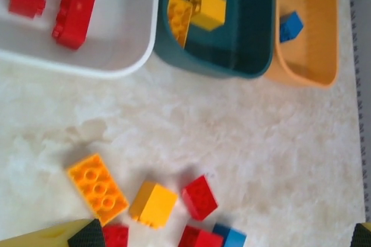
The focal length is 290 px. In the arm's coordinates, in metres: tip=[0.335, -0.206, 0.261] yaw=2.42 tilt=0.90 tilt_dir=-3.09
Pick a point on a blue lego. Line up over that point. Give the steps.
Blue lego: at (290, 25)
Spot straight below the gripper: (53, 188)
Gap right in the image ~ 0.311 m
Gap up in the image ~ 0.249 m
Image right, in the arm's axes = (cos(yaw), sin(yaw)) = (cos(2.42), sin(2.42)) = (-0.751, 0.661)
Image up, in the arm's axes = (-sin(yaw), cos(yaw)) = (-0.661, -0.751)
Move = gap right * image right + gap up * image up = 0.311 * (-0.751, 0.661) + 0.249 * (-0.661, -0.751) = (-0.398, 0.019) m
New position = tip + move = (0.335, -0.206) + (-0.398, 0.019) = (-0.063, -0.187) m
Length of the move = sqrt((-0.398)**2 + 0.019**2) = 0.398 m
Lined up before moving (within 0.02 m)? 0.398 >= 0.02, so no
